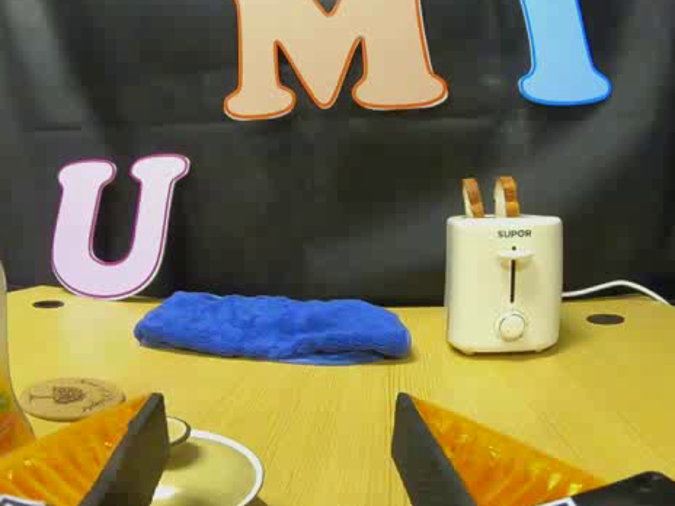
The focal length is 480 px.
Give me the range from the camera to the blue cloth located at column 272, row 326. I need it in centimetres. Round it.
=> 54 cm or so.
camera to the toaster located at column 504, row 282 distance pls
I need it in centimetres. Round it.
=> 46 cm, roughly.
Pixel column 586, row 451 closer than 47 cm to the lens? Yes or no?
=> Yes
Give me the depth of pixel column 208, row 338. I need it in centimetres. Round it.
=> Close to 51 cm.
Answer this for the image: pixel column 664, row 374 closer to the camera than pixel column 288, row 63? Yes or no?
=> Yes
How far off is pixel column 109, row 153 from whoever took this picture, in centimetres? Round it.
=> I'd estimate 79 cm.
